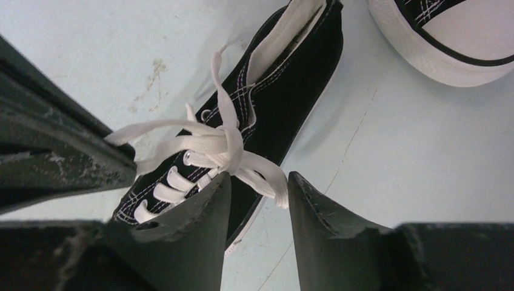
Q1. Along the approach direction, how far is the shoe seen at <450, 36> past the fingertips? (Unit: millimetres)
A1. 81 mm

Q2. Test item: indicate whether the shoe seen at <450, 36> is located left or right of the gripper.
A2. right

